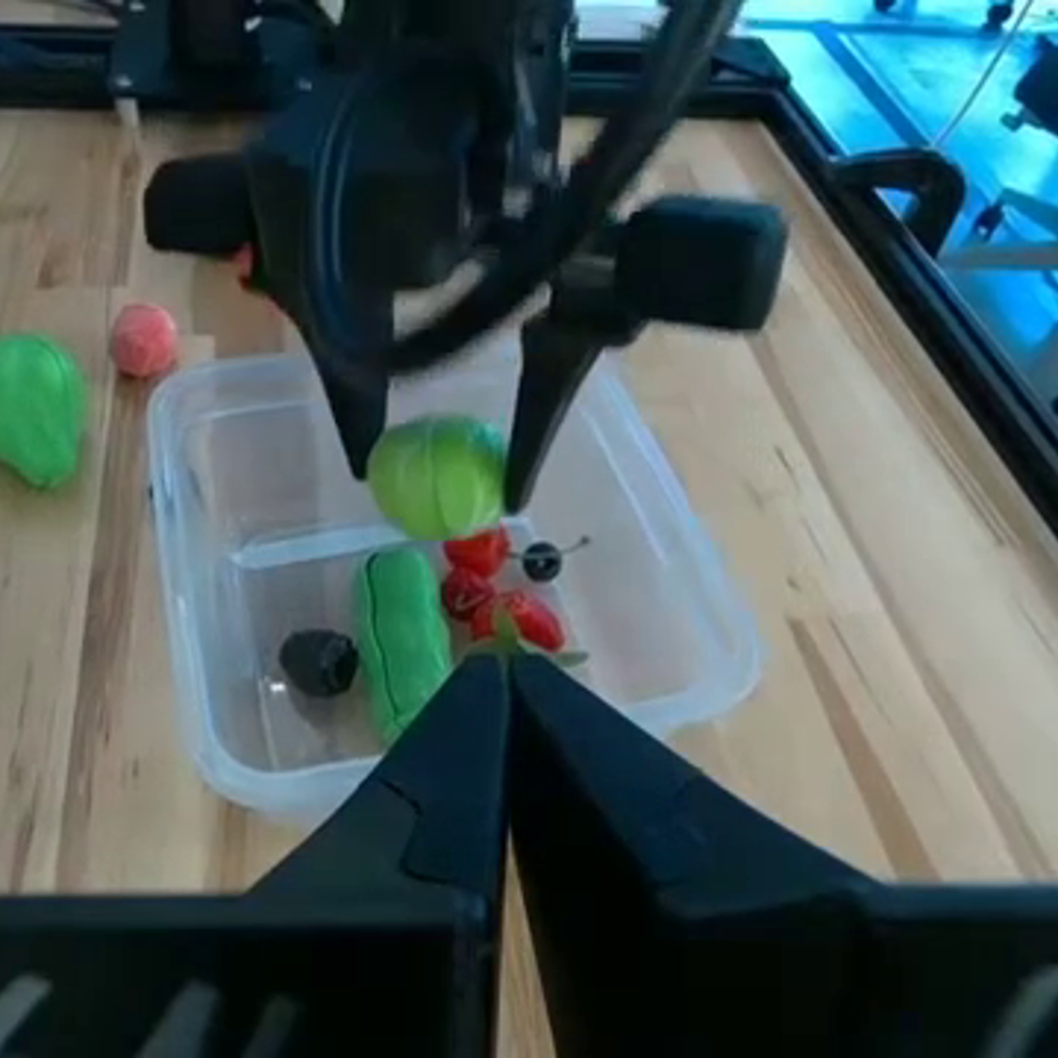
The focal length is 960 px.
To start with the rightmost of the two items in the image, which should the arm pick up, the dark berry seen at 318,650 or the pink ball seen at 142,327?
The dark berry
If you stuck a marker halfway between the pink ball seen at 142,327 and the dark berry seen at 318,650, which side of the marker would the dark berry seen at 318,650 be on, left or right?
Right
